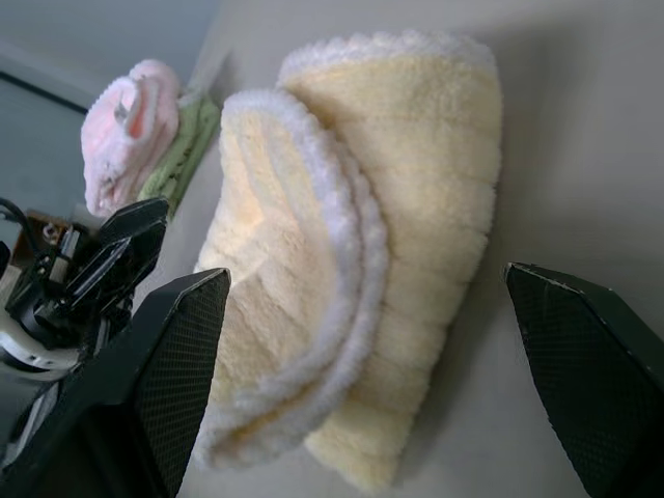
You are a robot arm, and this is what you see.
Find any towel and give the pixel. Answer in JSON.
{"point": [415, 197]}
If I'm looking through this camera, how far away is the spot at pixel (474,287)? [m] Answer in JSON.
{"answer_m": 0.103}
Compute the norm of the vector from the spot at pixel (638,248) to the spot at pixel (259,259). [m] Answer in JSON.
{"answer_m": 0.101}
